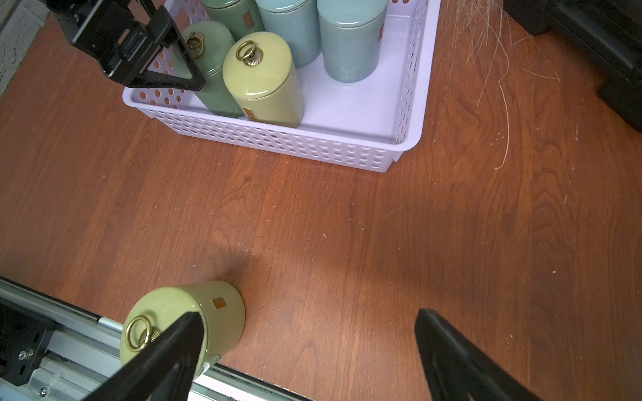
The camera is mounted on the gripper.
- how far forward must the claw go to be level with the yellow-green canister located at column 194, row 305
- 2.7 in
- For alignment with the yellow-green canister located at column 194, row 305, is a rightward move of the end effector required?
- no
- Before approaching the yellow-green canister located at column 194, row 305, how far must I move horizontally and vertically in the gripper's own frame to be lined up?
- 3.9 in to the left / 2.9 in down
